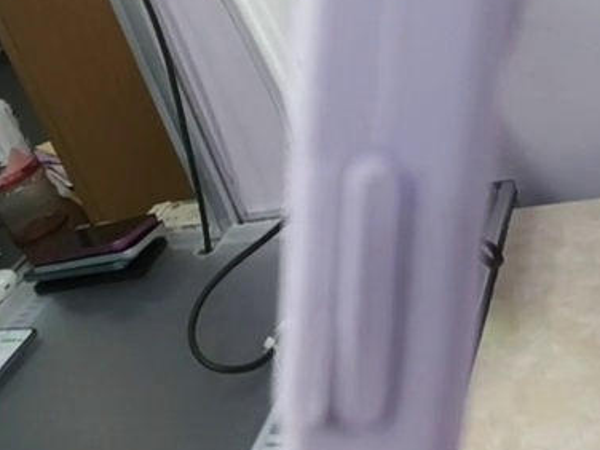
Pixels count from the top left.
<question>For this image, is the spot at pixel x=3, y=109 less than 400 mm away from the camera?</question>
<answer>No</answer>
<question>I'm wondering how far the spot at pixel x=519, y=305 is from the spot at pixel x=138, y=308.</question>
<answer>360 mm</answer>
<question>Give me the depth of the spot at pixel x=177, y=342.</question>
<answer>679 mm</answer>
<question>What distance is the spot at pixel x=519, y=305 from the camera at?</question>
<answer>570 mm</answer>
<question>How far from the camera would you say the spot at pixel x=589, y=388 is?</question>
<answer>475 mm</answer>
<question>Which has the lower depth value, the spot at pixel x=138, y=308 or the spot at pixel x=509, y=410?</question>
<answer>The spot at pixel x=509, y=410</answer>
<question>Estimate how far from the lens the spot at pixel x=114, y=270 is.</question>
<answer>817 mm</answer>
